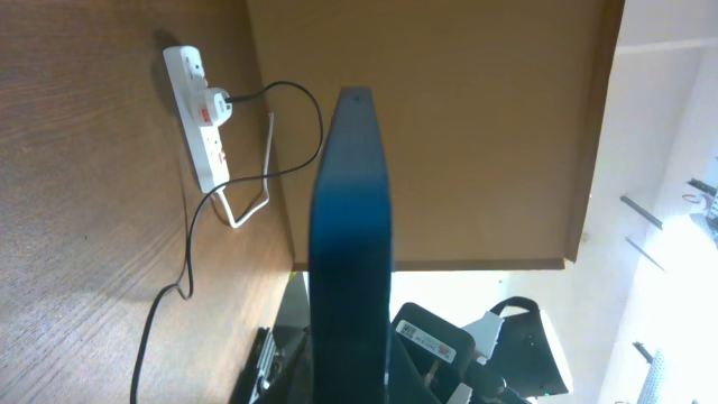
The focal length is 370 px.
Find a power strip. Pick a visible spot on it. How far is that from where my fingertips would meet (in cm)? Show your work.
Where the fingertips would meet: pixel (356, 331), depth ≈ 9.5 cm
Power strip: pixel (183, 61), depth ≈ 47.5 cm
Forward = object depth − fingertip depth = 47.5 − 9.5 = 38.0 cm
Right of the fingertips ≈ -23.1 cm
Down from the fingertips ≈ -22.0 cm
Straight-line distance = √(forward² + right² + down²) = √(38.0² + (-23.1)² + (-22.0)²) = 49.6 cm
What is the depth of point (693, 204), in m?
2.378
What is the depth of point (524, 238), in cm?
97.8
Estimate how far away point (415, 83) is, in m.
0.831
